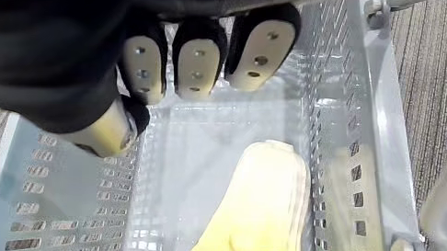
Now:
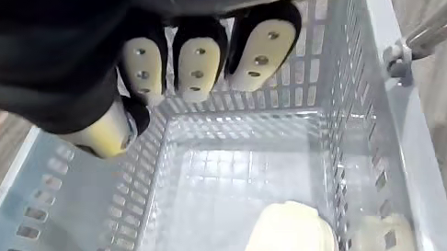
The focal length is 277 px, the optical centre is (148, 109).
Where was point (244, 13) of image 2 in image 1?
on the gripper
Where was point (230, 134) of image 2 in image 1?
hidden
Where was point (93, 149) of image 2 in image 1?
on the gripper
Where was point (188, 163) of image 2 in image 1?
hidden
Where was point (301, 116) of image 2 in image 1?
hidden
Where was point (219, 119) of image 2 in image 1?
hidden
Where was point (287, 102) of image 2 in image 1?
hidden
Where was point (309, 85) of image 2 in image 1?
hidden
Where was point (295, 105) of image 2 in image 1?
hidden
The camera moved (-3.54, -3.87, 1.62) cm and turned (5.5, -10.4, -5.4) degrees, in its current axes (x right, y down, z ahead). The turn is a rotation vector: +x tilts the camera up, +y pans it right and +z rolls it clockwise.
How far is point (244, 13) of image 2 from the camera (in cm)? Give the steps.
Match in image 1: it moves with the camera, so can't triangulate
Depth by eye: about 7.3 cm
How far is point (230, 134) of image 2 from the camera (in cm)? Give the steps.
Match in image 1: hidden, so can't triangulate
Depth by eye: about 37.2 cm
